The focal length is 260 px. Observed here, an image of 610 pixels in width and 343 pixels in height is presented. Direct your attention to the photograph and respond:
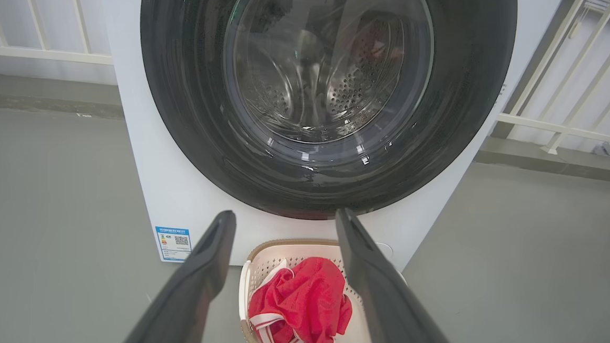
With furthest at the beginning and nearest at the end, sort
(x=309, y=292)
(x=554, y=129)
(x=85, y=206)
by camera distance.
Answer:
(x=554, y=129) > (x=85, y=206) > (x=309, y=292)

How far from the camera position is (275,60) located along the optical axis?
1.315 ft

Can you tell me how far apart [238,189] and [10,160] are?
803mm

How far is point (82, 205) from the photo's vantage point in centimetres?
63.5

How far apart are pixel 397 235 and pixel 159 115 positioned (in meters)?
0.498

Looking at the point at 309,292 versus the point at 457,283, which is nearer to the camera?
the point at 309,292

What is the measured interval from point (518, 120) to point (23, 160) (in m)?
2.117

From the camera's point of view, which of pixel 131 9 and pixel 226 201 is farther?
pixel 226 201

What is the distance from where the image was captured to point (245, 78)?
0.405 m

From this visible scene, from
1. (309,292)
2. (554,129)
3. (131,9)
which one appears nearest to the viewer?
(131,9)

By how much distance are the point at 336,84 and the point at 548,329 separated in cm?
95.3

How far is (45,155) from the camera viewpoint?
2.450ft

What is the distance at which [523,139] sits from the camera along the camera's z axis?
1.443 metres

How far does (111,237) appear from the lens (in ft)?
1.919

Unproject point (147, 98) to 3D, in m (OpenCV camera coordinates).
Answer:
(-0.236, -0.110, 0.377)

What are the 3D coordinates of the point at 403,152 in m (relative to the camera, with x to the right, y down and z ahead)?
(0.172, -0.032, 0.458)

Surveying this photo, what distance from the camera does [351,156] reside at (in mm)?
475

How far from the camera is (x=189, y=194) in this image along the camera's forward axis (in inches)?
18.75

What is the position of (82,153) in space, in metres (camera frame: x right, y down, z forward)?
(-0.739, -0.063, 0.802)

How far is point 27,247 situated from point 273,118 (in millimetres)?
622

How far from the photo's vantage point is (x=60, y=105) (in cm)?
94.2

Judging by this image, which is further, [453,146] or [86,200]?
[86,200]

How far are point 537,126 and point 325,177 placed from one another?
5.145 ft
